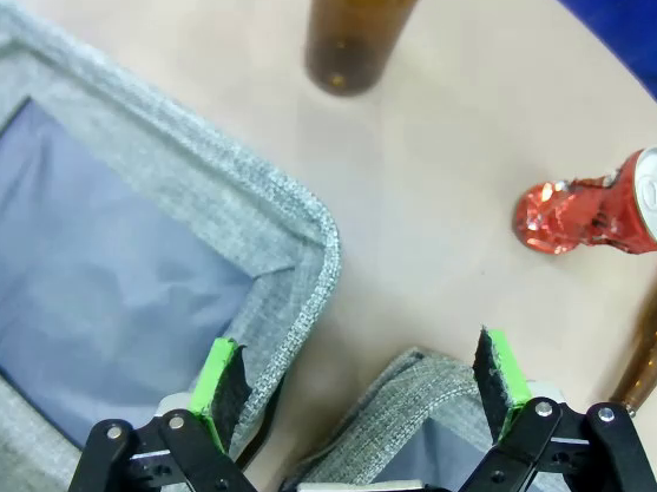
From where the picture was taken, the crushed red metal can at (602,207) is about 0.192 m away.
The depth of point (66,392) is 0.233 m.
Of the pair point (387,373) and point (308,316), the one farther out is point (387,373).
